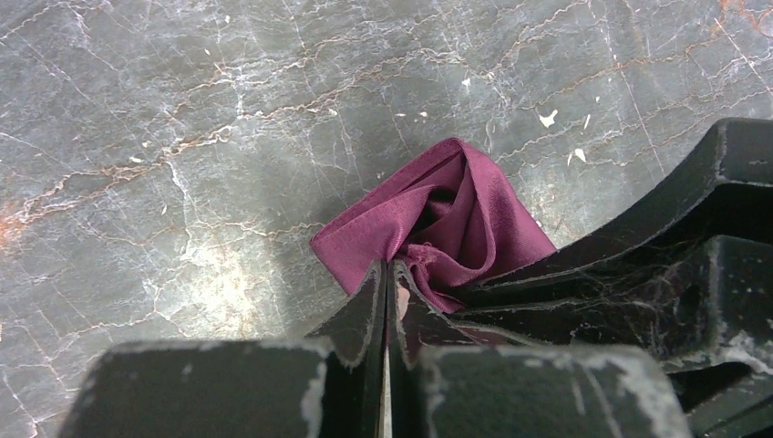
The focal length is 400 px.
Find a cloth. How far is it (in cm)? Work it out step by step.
Location: (444, 218)
Edges: (385, 180), (459, 285)
Size in the image = √((459 − 385)² + (285 − 180)²) = 128 px
Physical size ≈ 5.5 cm
Depth = focal length × physical size / size in the image = 400 × 5.5 / 128 = 17.2 cm
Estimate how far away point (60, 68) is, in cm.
14.5
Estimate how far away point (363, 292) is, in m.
0.109
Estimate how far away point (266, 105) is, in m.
0.163
